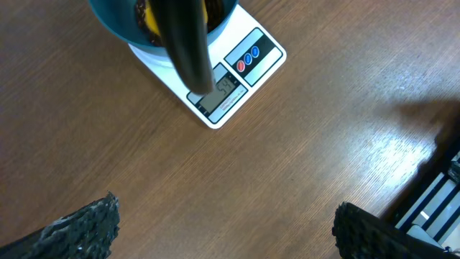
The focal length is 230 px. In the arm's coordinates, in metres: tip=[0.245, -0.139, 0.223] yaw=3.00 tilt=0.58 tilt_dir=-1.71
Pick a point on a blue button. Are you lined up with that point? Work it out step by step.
Blue button: pixel (254, 50)
Going straight down, the gripper lands at: (230, 175)
Gap right in the picture ≈ 0.033 m
Gap up in the picture ≈ 0.172 m
Picture right, in the arm's axes = (cos(yaw), sin(yaw)) = (cos(3.00), sin(3.00)) = (-0.990, 0.141)
Picture up, in the arm's axes = (-sin(yaw), cos(yaw)) = (-0.141, -0.990)
Move = gap right × picture right + gap up × picture up = 0.033 × (-0.990, 0.141) + 0.172 × (-0.141, -0.990) = (-0.057, -0.166) m
New position = tip + move = (0.245, -0.139) + (-0.057, -0.166) = (0.188, -0.305) m
Length of the move = √((-0.057)² + (-0.166)²) = 0.176 m
Lined up (within 0.02 m)? 0.176 ≥ 0.02, so no
